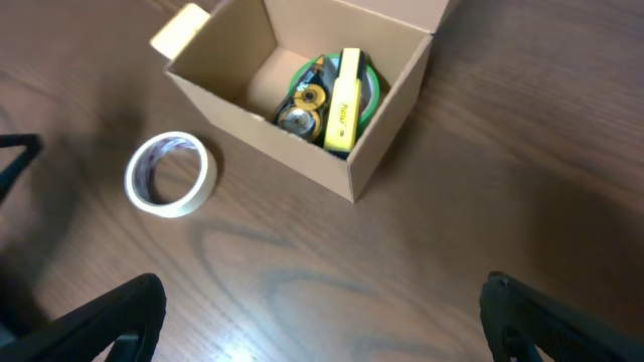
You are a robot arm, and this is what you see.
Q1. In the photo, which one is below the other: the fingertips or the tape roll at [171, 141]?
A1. The fingertips.

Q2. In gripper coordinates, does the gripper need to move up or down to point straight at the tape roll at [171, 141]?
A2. down

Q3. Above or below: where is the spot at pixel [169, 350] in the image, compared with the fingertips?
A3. Below.

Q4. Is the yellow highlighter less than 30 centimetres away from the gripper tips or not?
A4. Yes.

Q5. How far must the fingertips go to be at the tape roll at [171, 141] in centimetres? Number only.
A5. 31.8

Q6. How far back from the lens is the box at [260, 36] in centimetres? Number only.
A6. 36.9

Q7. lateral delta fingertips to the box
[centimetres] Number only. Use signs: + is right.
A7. -6.9

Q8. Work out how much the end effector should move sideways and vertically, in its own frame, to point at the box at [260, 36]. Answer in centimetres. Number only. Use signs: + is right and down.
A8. [-6.9, -6.6]

